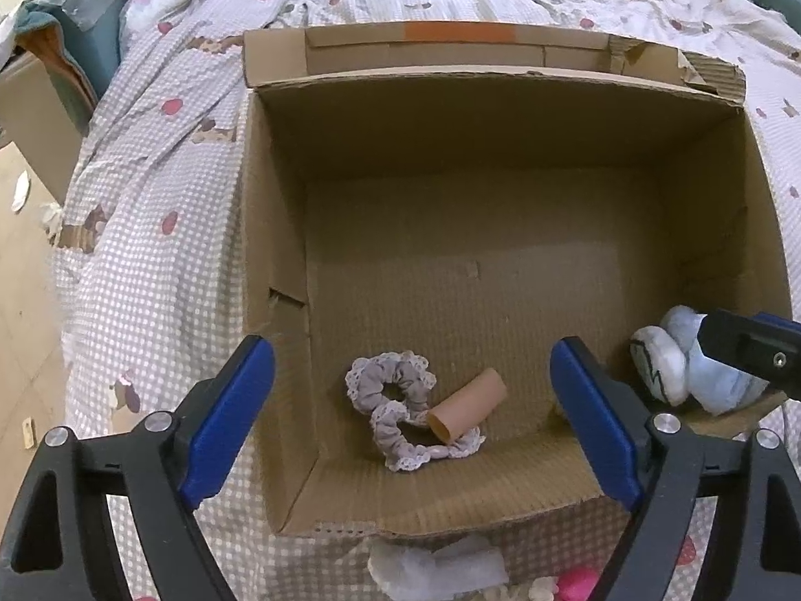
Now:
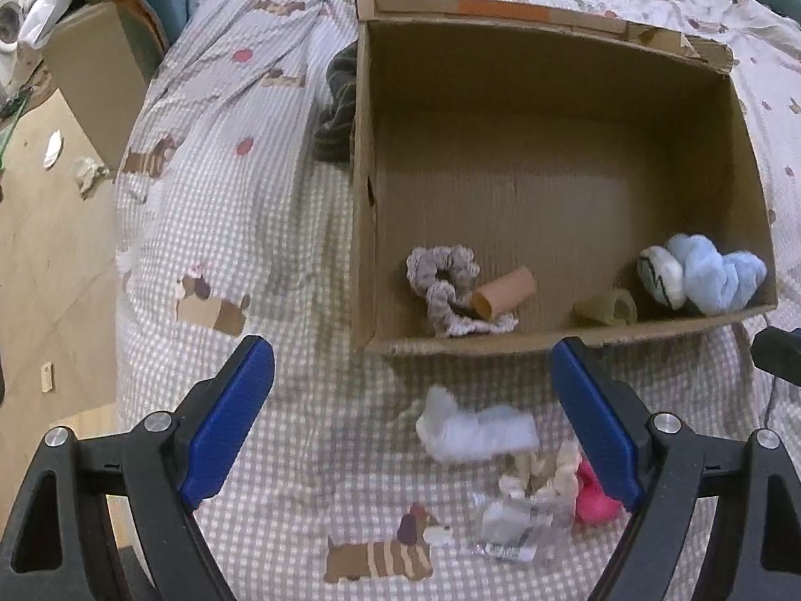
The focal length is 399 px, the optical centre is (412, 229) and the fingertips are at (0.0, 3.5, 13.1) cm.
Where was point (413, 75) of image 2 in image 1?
[335, 144]
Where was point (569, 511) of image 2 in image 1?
out of view
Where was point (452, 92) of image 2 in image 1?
[392, 156]
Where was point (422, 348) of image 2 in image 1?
[348, 532]
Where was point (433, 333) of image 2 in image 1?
[383, 459]
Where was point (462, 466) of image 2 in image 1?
out of view
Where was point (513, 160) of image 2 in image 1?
[474, 231]
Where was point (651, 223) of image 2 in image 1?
[645, 291]
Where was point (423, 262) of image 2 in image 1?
[365, 378]
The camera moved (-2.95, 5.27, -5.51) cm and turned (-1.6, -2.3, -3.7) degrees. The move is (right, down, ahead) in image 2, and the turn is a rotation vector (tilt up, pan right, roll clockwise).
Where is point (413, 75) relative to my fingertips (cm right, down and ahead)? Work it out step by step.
Same point in image 1: (335, 144)
Lens distortion: small
Without the rotation = (335, 144) rotated by (1.6, 2.3, 3.7) degrees = (357, 129)
Disparity in x = 357 − 413 = -56 px
Pixels from centre = 357 − 412 = -55 px
Depth = (focal length × move right − pixels from centre × move ahead) ÷ disparity = (399 × (-2.95) − (-55) × (-5.51)) ÷ (-56) = (-1177.05 − 303.05) ÷ (-56) = -1480.1 ÷ (-56) = 26.4 cm
Right of the camera ≈ 0.1 cm
Down from the camera ≈ -10.8 cm
From the fingertips = (right, down, depth) − fingertips = (0.1, -10.8, 26.4) − (0.0, 3.5, 13.1) = (0.1, -14.3, 13.3) cm
Would closing now pinch that exact spot? no
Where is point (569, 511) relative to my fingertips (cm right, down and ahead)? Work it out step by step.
Same point in image 1: out of view, so can't triangulate
Depth ≈ 17.3 cm
Right of the camera ≈ 8.9 cm
Down from the camera ≈ 16.0 cm
From the fingertips = (right, down, depth) − fingertips = (8.9, 16.0, 17.3) − (0.0, 3.5, 13.1) = (8.9, 12.5, 4.2) cm
Would closing now pinch that exact spot? no
